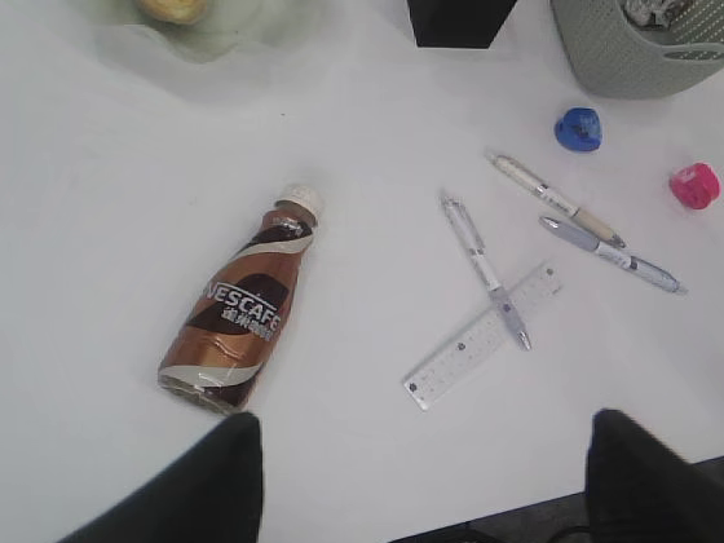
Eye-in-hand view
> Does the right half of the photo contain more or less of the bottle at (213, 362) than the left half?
Less.
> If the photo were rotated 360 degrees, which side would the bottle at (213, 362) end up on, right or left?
Left.
